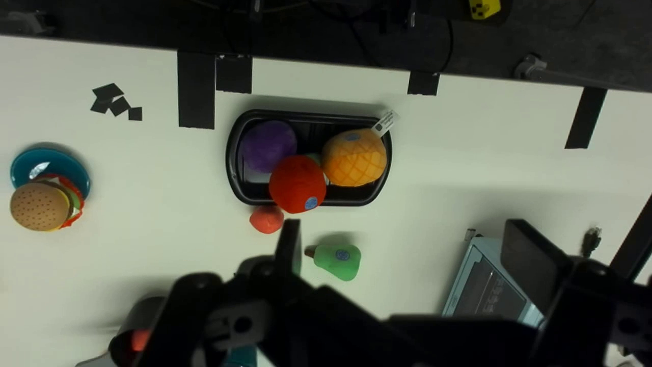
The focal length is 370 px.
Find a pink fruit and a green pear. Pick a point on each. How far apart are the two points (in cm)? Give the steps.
Pink fruit: pixel (267, 219), depth ≈ 58.7 cm
Green pear: pixel (341, 261), depth ≈ 64.1 cm
Difference in the image plane ≈ 14.0 cm
Depth difference = 64.1 - 58.7 = 5.4 cm
Total distance = sqrt(difference in the image plane^2 + depth difference^2) = sqrt(14.0^2 + 5.4^2) = 15.0 cm
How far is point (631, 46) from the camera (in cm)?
154.4
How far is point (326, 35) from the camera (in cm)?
130.9
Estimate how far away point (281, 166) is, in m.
0.512
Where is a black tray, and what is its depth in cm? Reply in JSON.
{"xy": [367, 198], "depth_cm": 63.0}
